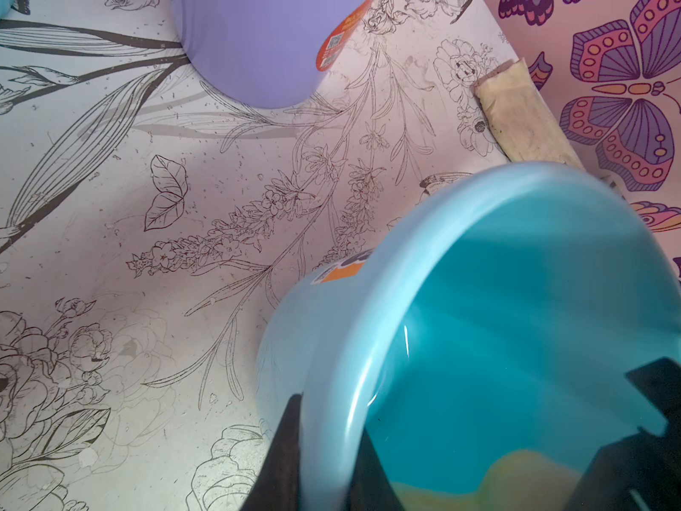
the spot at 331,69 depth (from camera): 13.3 in
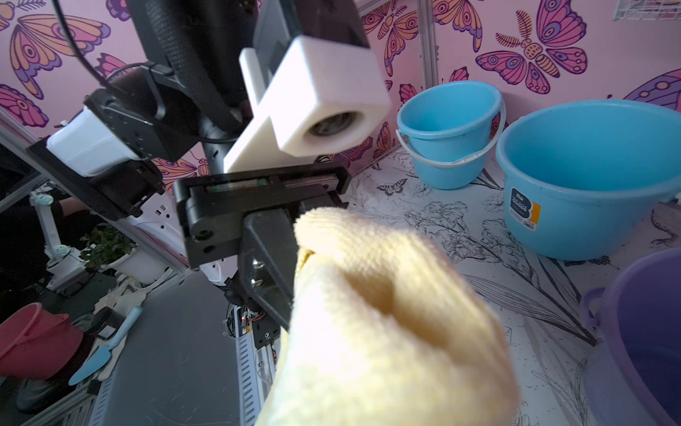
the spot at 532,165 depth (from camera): 17.8 in
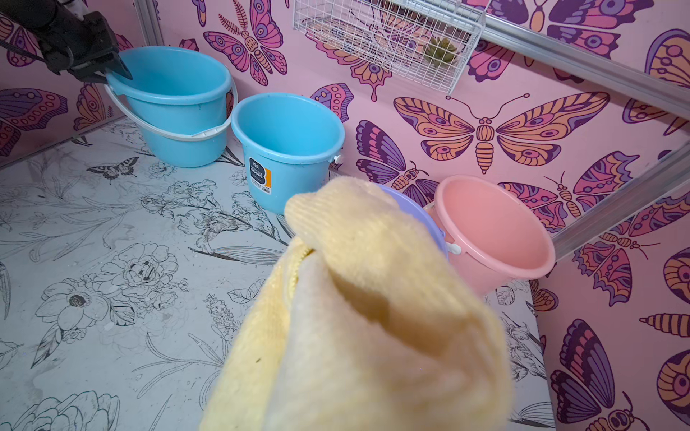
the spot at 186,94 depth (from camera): 22.9 in
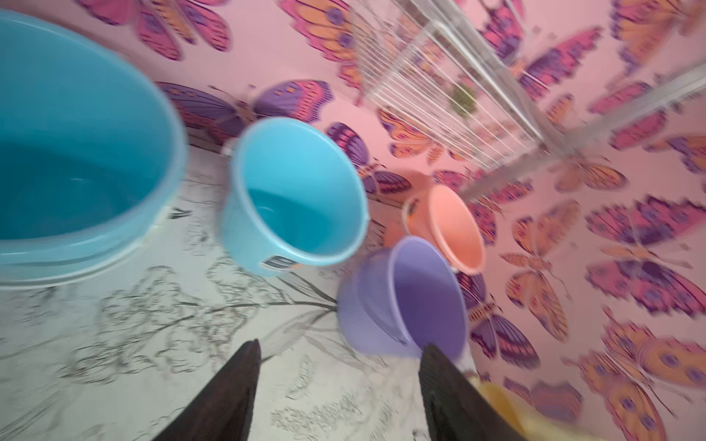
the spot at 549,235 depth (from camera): 26.3 in
